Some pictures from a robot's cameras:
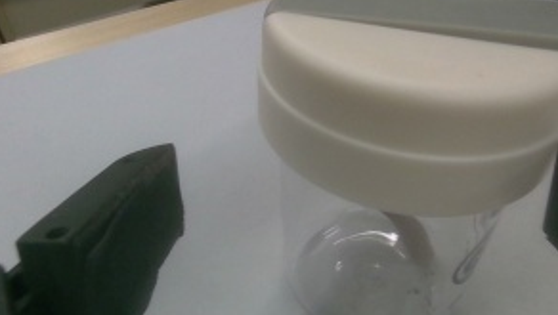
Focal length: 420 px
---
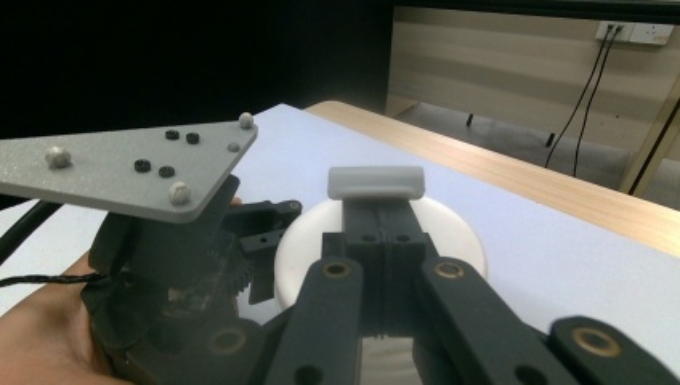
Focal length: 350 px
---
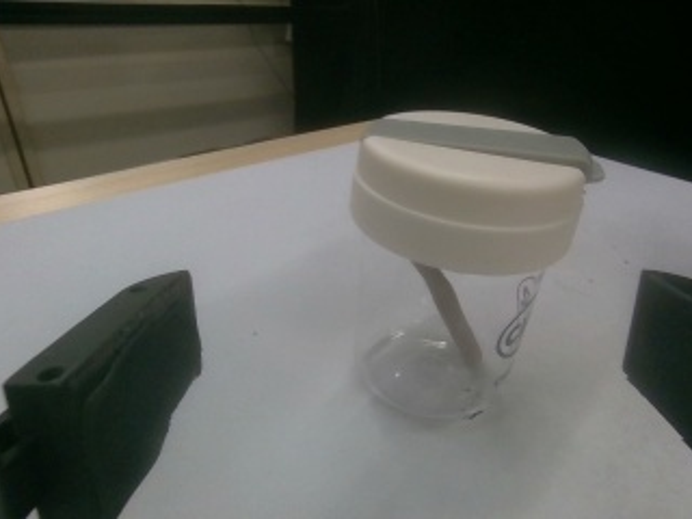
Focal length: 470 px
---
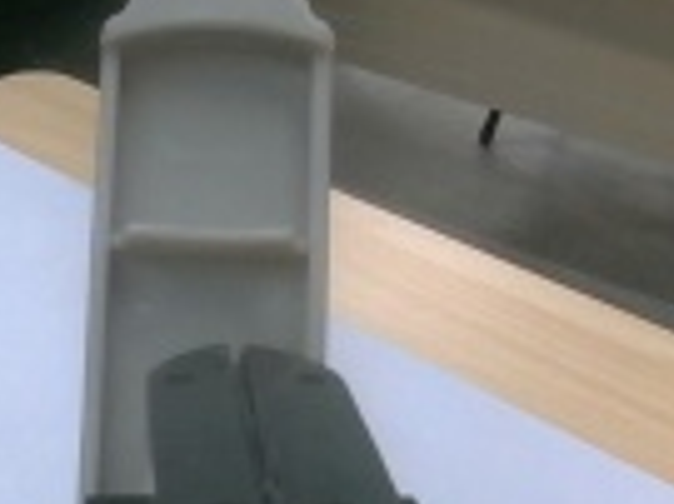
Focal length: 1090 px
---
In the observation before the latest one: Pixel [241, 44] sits 1516 millimetres from the camera.
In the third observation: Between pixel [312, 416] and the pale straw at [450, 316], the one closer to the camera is the pale straw at [450, 316].
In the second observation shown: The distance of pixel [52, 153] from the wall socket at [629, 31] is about 1379 millimetres.
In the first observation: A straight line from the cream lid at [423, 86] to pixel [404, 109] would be 6 millimetres long.
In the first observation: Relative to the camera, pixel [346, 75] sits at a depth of 80 millimetres.
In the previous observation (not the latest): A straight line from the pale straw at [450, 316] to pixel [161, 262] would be 201 millimetres long.
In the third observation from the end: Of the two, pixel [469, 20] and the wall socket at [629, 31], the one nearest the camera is the wall socket at [629, 31].
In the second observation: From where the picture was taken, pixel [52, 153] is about 95 millimetres away.
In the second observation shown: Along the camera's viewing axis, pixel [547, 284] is 249 millimetres out.
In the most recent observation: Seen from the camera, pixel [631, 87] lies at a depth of 1421 millimetres.
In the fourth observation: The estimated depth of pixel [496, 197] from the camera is 1825 millimetres.
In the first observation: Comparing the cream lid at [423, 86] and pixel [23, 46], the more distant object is pixel [23, 46].
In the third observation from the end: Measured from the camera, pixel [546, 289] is 246 millimetres away.
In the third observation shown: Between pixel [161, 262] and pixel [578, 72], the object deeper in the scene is pixel [578, 72].
